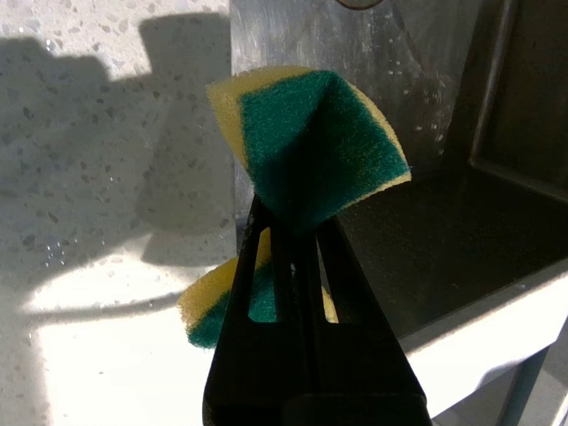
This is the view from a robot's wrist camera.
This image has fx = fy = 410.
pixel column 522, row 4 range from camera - 51.4 centimeters
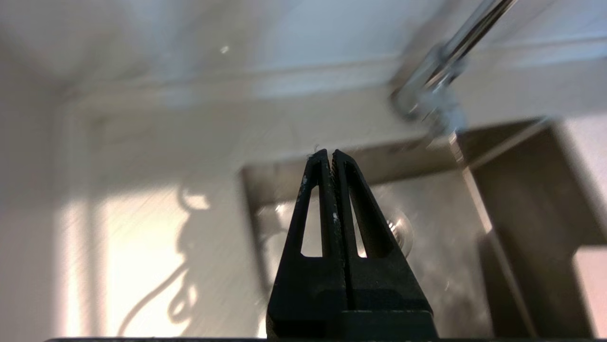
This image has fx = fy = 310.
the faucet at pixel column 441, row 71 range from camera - 37.7 centimeters
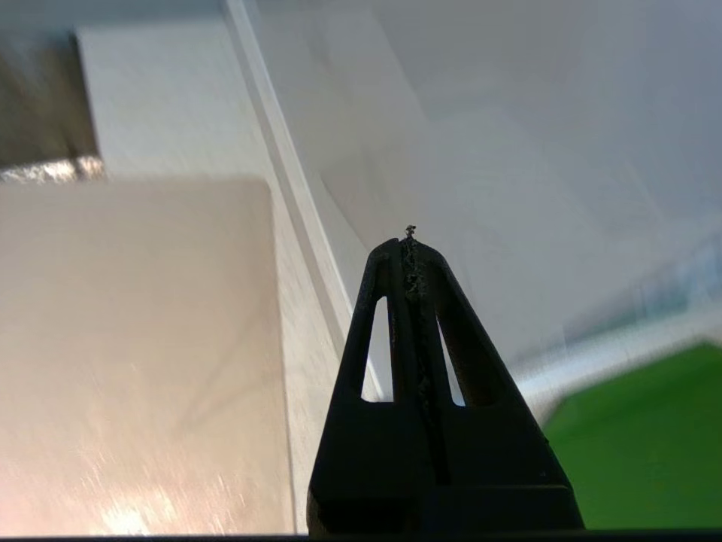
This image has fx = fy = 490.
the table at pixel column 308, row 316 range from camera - 44.3 centimeters
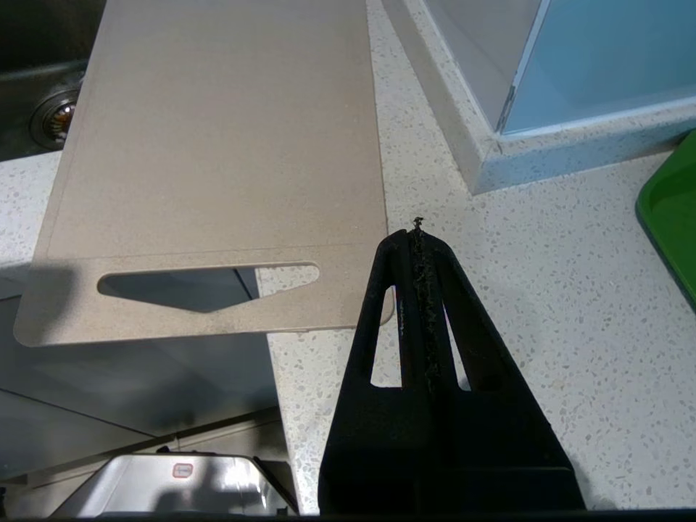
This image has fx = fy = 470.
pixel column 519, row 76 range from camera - 28.6 centimeters
